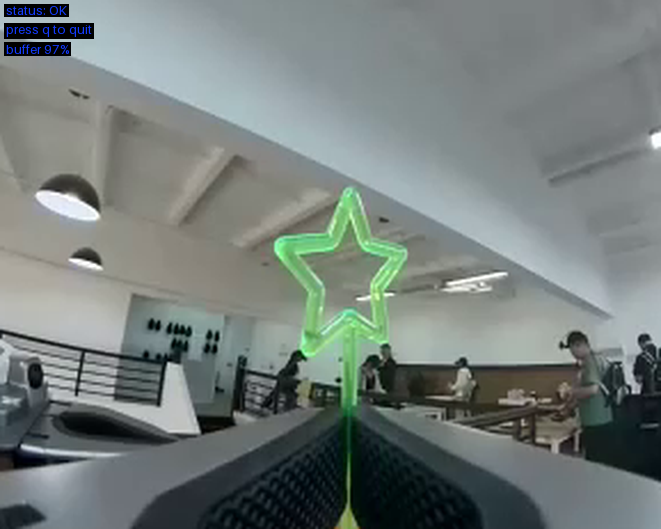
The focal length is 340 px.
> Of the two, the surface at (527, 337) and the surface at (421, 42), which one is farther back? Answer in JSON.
{"answer": "surface at (527, 337)"}
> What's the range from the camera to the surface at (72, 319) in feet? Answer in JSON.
{"answer_ft": 18.3}
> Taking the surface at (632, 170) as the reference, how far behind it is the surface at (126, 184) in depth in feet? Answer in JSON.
{"answer_ft": 7.1}
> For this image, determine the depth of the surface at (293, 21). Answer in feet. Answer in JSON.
{"answer_ft": 5.2}
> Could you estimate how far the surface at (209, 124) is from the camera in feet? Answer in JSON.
{"answer_ft": 4.3}
